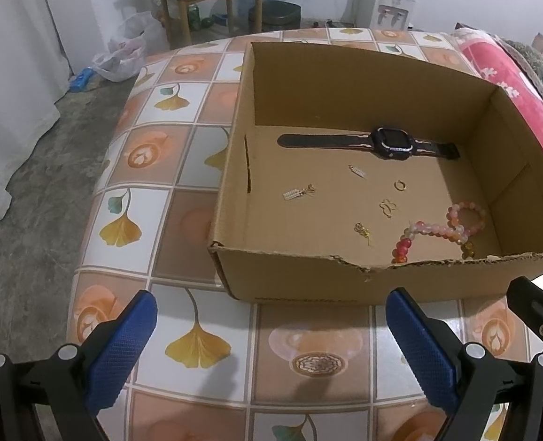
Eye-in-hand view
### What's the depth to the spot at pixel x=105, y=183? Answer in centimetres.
Somewhere near 29.5 cm.

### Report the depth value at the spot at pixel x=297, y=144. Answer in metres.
I'd estimate 0.315 m.

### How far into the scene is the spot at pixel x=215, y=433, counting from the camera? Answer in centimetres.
That's 17.4 cm.

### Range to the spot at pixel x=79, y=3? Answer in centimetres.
Maybe 85.9 cm.

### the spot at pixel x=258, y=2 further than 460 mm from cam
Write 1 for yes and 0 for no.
1

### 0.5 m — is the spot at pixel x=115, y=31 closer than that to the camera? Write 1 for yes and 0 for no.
0

